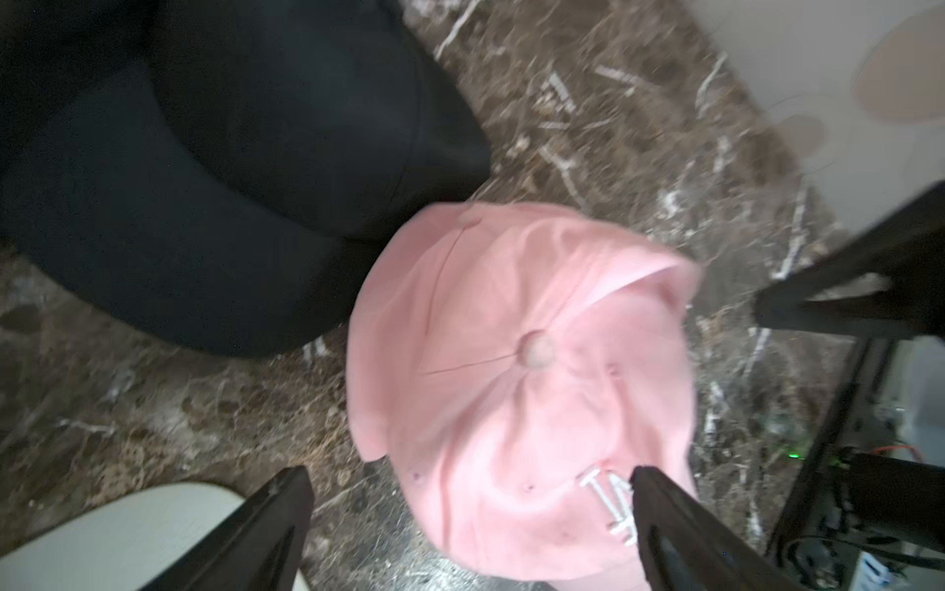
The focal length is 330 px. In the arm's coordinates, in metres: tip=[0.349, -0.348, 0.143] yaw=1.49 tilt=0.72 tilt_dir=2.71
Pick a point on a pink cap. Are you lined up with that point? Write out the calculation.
Pink cap: at (519, 378)
Where the gripper would land, going straight down: (441, 451)
Error right in the image ≈ 0.027 m
Error up in the image ≈ 0.026 m
Image right, in the arm's axes = (cos(yaw), sin(yaw)) = (cos(1.49), sin(1.49)) = (0.081, 0.997)
Image up, in the arm's axes = (-sin(yaw), cos(yaw)) = (-0.997, 0.081)
Move = error right · image right + error up · image up = 0.027 · (0.081, 0.997) + 0.026 · (-0.997, 0.081) = (-0.024, 0.029) m
New position = tip + move = (0.349, -0.348) + (-0.024, 0.029) = (0.325, -0.319) m
Distance to move = √((-0.024)² + 0.029²) = 0.038 m
Lined up (within 0.02 m)? 0.038 ≥ 0.02, so no
